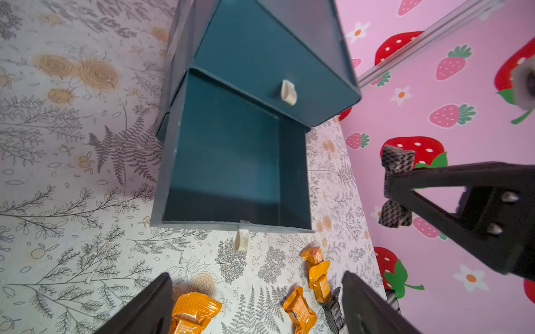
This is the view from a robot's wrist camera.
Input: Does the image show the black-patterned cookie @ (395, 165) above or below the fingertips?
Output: above
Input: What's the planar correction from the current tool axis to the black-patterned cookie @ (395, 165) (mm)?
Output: right by 113 millimeters, up by 23 millimeters
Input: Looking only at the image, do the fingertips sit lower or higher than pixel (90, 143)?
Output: lower
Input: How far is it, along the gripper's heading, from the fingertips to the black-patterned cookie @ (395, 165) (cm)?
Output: around 8.1 centimeters
